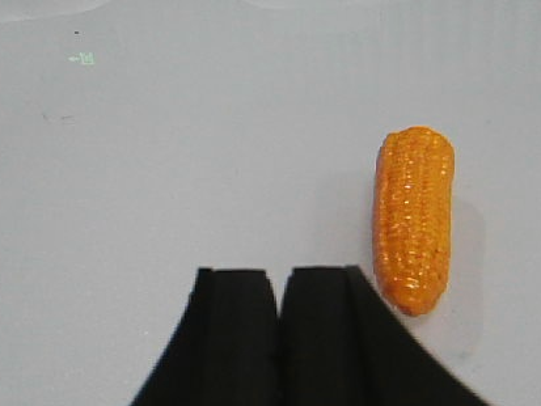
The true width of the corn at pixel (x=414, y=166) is 1.5 inches.
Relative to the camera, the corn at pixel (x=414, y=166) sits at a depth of 14.4 inches.
